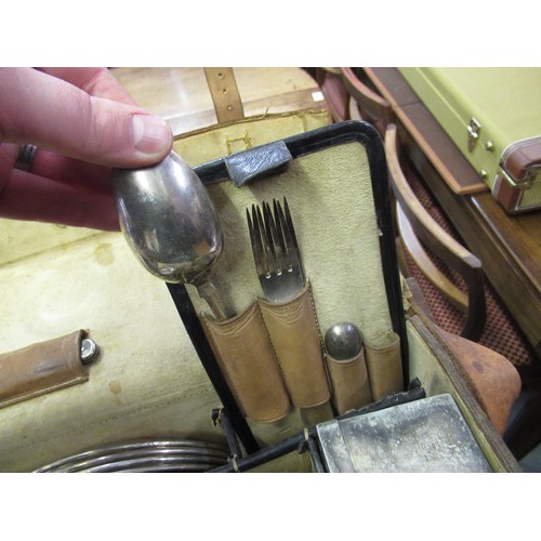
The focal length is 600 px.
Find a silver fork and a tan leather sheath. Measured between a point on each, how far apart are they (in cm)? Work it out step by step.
Silver fork: at (276, 251), depth ≈ 38.7 cm
Tan leather sheath: at (298, 347), depth ≈ 42.5 cm
Offset in the image plane ≈ 6.9 cm
Depth offset = 42.5 - 38.7 = 3.8 cm
Distance = √(offset in the image plane² + depth offset²) = √(6.9² + 3.8²) = 7.9 cm
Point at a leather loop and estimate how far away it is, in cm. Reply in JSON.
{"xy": [224, 94], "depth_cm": 57.5}
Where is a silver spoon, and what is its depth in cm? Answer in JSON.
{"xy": [171, 223], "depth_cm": 32.5}
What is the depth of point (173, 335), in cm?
54.5
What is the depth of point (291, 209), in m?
0.38
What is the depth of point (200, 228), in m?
0.33
